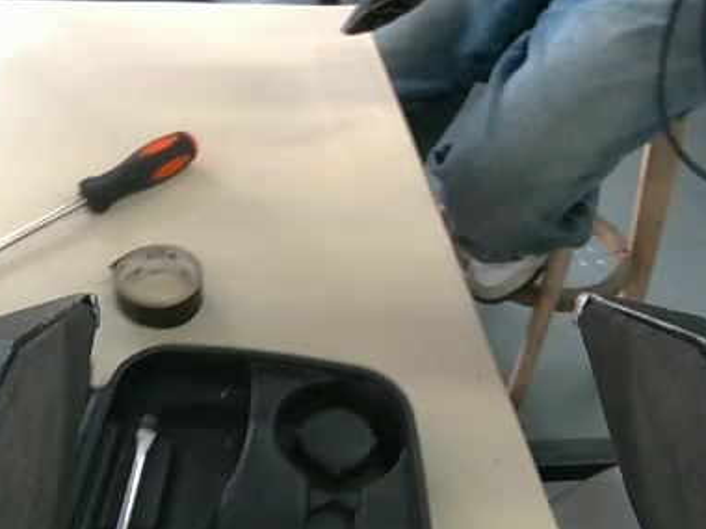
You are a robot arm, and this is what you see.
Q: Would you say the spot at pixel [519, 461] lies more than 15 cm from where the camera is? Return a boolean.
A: True
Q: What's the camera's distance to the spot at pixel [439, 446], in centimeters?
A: 33.8
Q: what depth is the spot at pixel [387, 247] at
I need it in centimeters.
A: 44.0
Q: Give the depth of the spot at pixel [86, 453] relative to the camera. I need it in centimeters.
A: 27.9
